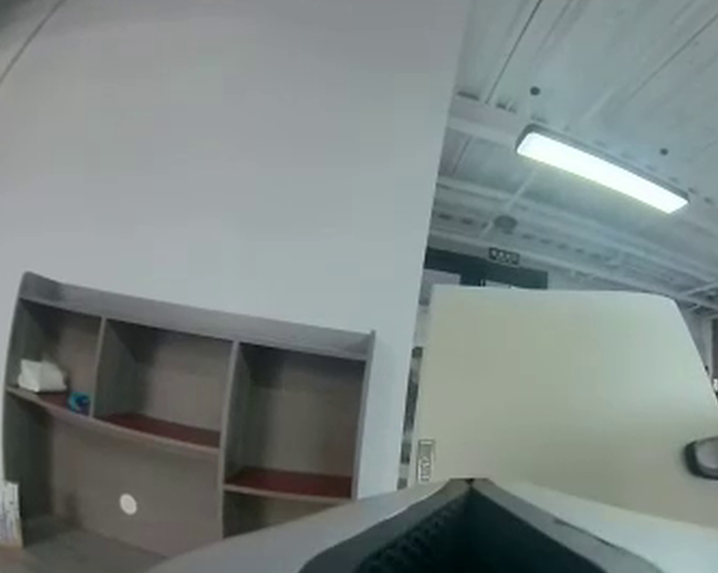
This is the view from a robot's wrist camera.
Operator: Is it the point at (563, 194) or the point at (378, 67) that's farther from the camera?
Options: the point at (378, 67) | the point at (563, 194)
Robot: the point at (563, 194)
Operator: What's the distance to the point at (210, 74) from the camera position?
Options: 81.2 inches | 38.8 inches | 18.6 inches
Robot: 38.8 inches
Operator: How far does the camera sit from the point at (456, 158)?
Options: 187.6 inches | 376.6 inches | 93.4 inches
Robot: 93.4 inches
Operator: From this vantage point, how far off is the point at (686, 93)?
Options: 87.5 inches | 42.4 inches | 180.4 inches
Robot: 42.4 inches
